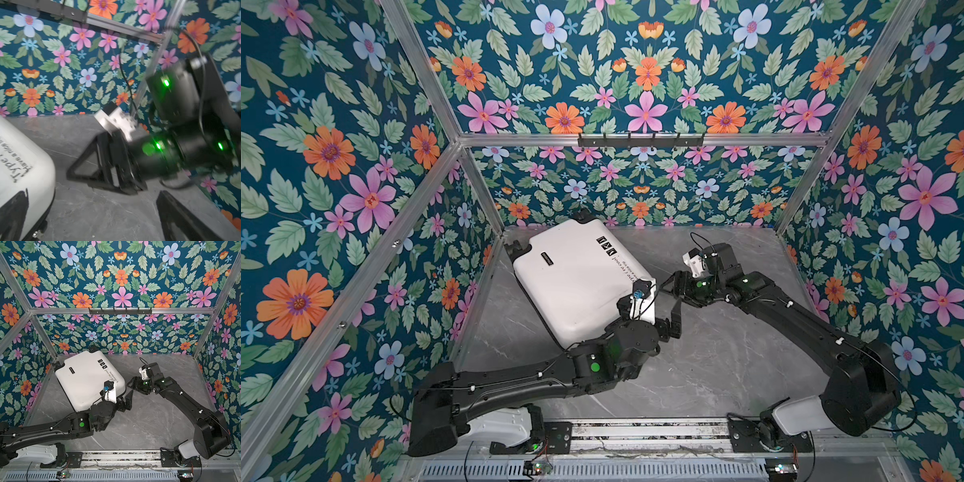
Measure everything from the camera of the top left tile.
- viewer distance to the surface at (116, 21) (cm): 54.6
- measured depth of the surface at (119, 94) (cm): 78.3
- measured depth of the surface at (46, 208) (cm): 20.9
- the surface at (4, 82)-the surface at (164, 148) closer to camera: surface at (164, 148)
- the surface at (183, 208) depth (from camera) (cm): 8.1
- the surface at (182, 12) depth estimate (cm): 63.1
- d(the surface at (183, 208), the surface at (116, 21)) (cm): 62.5
